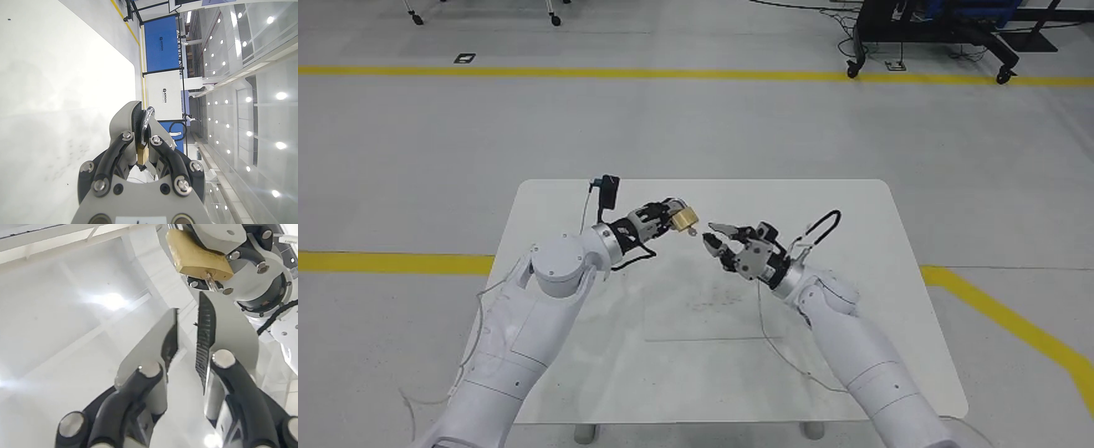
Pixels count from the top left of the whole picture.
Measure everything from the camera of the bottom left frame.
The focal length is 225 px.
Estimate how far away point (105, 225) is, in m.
3.36
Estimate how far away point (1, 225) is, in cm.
300.7
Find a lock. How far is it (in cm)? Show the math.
Pixel: (196, 256)
Edge pixels: (186, 276), (202, 249)
Apparent span = √((202 − 186)² + (276 − 249)²) = 31 px
True span ≈ 2.2 cm
Depth = focal length × true span / apparent span = 225 × 2.2 / 31 = 16.0 cm
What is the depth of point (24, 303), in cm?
286.0
